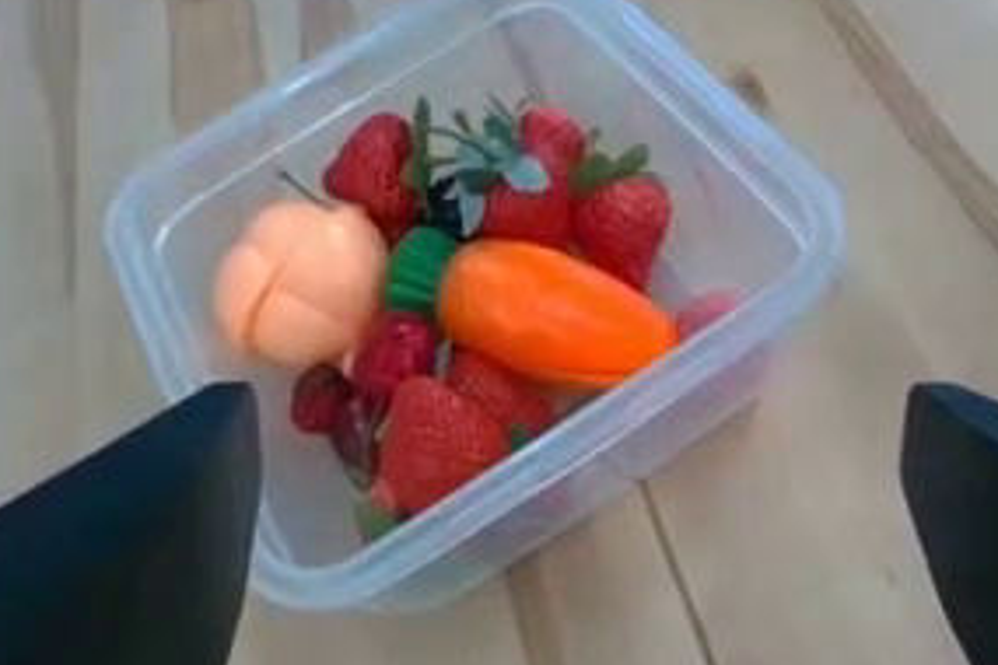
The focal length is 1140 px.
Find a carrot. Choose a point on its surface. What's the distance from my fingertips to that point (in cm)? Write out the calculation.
Where the fingertips would meet: pixel (619, 435), depth ≈ 10.9 cm
Carrot: pixel (523, 306), depth ≈ 32.0 cm
Forward = object depth - fingertip depth = 32.0 - 10.9 = 21.1 cm
Right of the fingertips ≈ -0.6 cm
Down from the fingertips ≈ 0.0 cm
Straight-line distance = √(forward² + right² + down²) = √(21.1² + (-0.6)² + 0.0²) = 21.1 cm
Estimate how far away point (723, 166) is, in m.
0.311
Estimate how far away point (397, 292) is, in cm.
33.9
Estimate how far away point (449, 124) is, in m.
0.380
